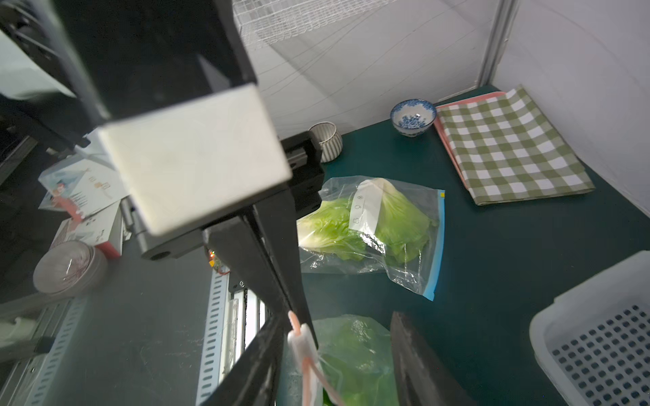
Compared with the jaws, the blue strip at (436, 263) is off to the right.
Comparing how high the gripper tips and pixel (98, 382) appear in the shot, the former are higher.
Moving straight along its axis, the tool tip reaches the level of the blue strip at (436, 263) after 0.292 m.
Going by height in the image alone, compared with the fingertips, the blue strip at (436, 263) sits higher.
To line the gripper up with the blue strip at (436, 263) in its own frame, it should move 0.203 m right and 0.222 m down.
